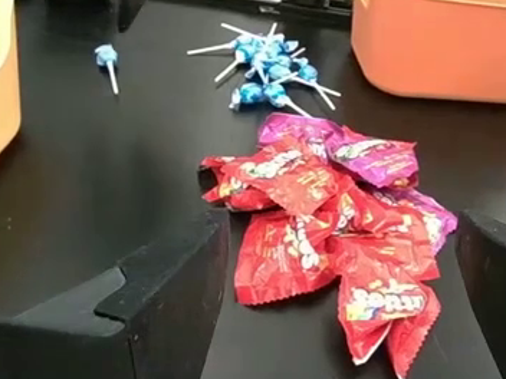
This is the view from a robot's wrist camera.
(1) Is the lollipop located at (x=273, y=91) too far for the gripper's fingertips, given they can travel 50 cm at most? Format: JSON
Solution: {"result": false}
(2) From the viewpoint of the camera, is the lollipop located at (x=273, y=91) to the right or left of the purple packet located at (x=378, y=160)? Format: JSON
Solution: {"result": "left"}
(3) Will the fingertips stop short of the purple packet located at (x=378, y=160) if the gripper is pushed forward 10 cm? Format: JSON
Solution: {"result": true}
